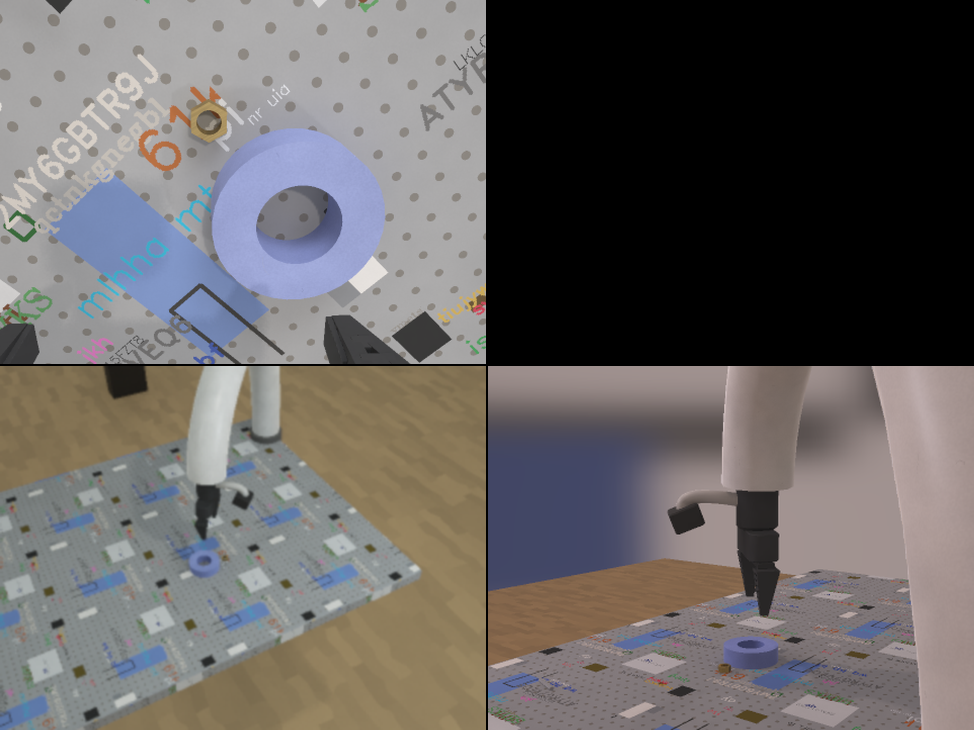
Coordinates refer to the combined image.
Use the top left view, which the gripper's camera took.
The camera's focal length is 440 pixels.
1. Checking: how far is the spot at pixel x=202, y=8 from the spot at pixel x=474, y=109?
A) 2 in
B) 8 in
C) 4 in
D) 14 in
C) 4 in
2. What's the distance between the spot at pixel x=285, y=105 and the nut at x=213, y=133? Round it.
1 in
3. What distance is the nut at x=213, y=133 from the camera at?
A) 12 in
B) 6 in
B) 6 in
